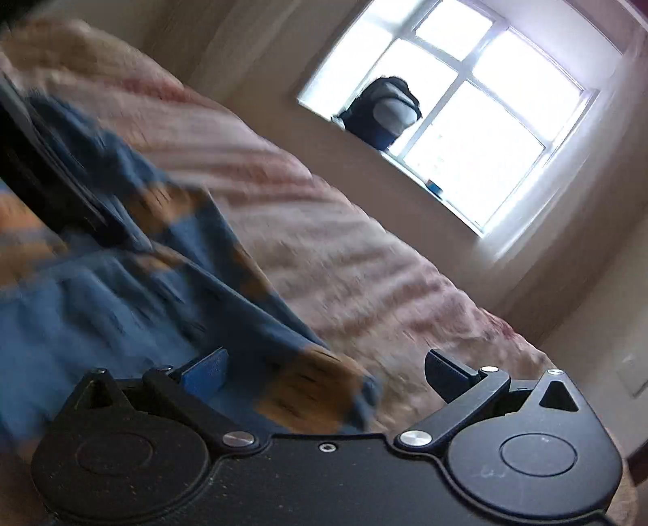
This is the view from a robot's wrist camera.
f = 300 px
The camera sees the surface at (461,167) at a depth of 1.8 metres.
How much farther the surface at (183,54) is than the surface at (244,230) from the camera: 1.1 metres.
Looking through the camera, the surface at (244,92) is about 1.5 metres away.
